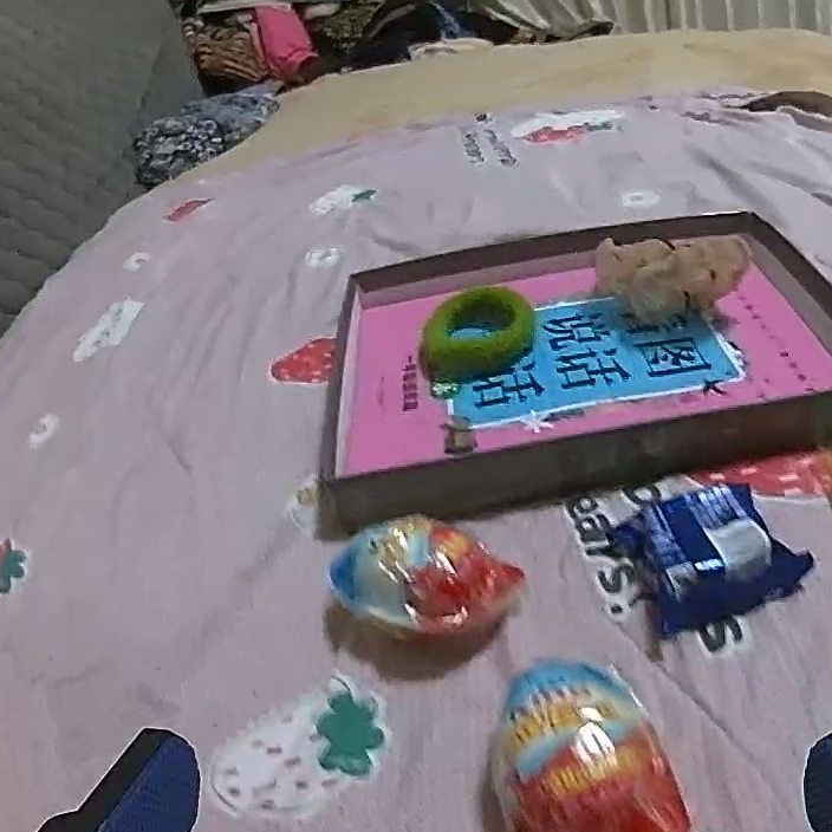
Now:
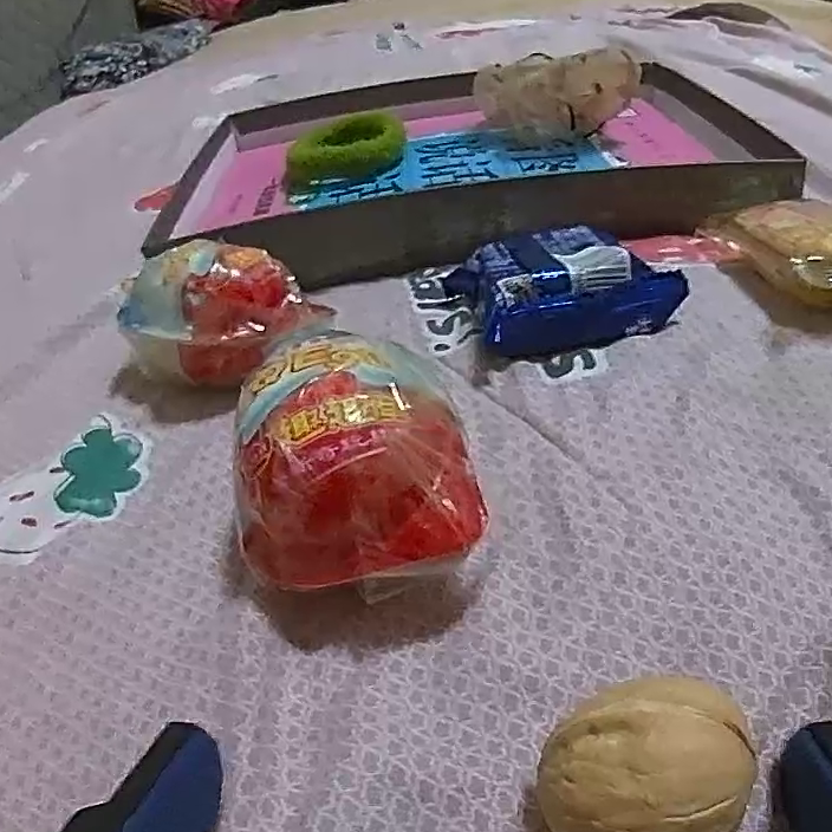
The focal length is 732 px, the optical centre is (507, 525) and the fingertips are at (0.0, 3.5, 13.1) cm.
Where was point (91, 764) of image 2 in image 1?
out of view
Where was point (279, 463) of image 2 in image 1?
[555, 805]
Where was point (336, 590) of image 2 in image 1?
out of view
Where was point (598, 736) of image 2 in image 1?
out of view
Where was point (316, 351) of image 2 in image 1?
[564, 706]
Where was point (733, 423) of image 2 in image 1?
out of view
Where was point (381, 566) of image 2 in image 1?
out of view
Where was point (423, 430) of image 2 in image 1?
[646, 770]
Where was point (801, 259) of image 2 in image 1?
out of view
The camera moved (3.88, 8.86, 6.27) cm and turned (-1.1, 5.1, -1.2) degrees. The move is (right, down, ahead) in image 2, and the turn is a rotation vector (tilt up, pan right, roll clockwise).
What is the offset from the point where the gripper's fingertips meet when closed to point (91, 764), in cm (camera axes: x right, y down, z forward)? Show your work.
In image 1: out of view, so can't triangulate
Estimated depth ≈ 12.8 cm
Right of the camera ≈ -8.6 cm
Down from the camera ≈ 4.9 cm
Offset = (right, down, depth) - fingertips = (-8.6, 4.9, 12.8) - (0.0, 3.5, 13.1) = (-8.6, 1.4, -0.3) cm
Is that point where the fingertips would close? no
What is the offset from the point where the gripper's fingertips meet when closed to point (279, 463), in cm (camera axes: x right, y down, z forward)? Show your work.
In image 1: (555, 805)
Lens distortion: small
With the camera's turn undone = (555, 805) rotated by (1.1, -5.1, 1.2) degrees = (484, 789)
Disparity in y = 789 - 463 = 326 px
Pixels from centre = 789 - 525 = 264 px
Depth = (focal length × move down - pixels from centre × move ahead) / disparity = (732 × 8.86 - 264 × 6.27) / 326 = (6485.52 - 1655.28) / 326 = 4830.24 / 326 = 14.8 cm
Right of the camera ≈ -4.8 cm
Down from the camera ≈ -1.3 cm
Offset = (right, down, depth) - fingertips = (-4.8, -1.3, 14.8) - (0.0, 3.5, 13.1) = (-4.8, -4.8, 1.7) cm
Is that point where the fingertips would close? no
